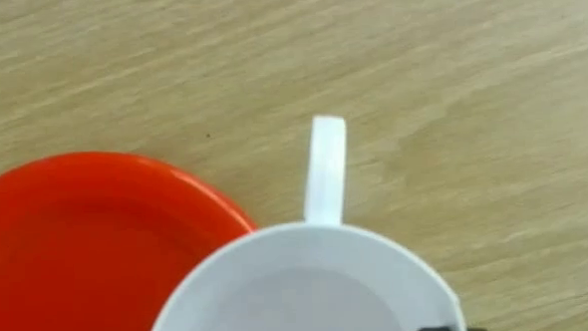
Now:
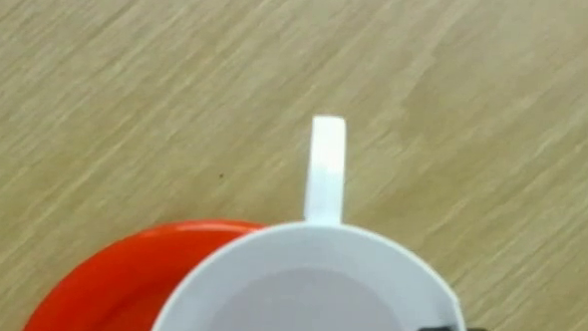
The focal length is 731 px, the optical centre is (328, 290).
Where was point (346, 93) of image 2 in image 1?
[351, 110]
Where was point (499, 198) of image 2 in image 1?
[452, 265]
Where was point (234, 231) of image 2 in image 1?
[192, 187]
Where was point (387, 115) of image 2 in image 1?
[380, 145]
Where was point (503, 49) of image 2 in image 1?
[515, 131]
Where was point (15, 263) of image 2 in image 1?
out of view
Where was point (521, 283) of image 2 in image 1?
out of view
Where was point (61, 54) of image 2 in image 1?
out of view
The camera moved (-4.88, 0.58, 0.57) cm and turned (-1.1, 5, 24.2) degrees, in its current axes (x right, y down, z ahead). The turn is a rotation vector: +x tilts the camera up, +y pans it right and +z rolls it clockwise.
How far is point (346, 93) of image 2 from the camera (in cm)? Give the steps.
Match in image 1: (351, 110)
Lens distortion: small
Without the rotation = (351, 110) rotated by (1.1, -5, -24.2) degrees = (209, 114)
Disparity in x = 209 − 346 = -137 px
Pixels from centre = 209 − 328 = -119 px
Depth = (focal length × move right − pixels from centre × move ahead) ÷ disparity = (731 × (-4.88) − (-119) × 0.57) ÷ (-137) = (-3567.28 − (-67.83)) ÷ (-137) = -3499.45 ÷ (-137) = 25.5 cm
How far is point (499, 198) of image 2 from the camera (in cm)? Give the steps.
Match in image 1: (452, 265)
Lens distortion: small
Without the rotation = (452, 265) rotated by (1.1, -5, -24.2) degrees = (365, 217)
Disparity in x = 365 − 499 = -134 px
Pixels from centre = 365 − 328 = 37 px
Depth = (focal length × move right − pixels from centre × move ahead) ÷ disparity = (731 × (-4.88) − 37 × 0.57) ÷ (-134) = (-3567.28 − 21.09) ÷ (-134) = -3588.37 ÷ (-134) = 26.8 cm
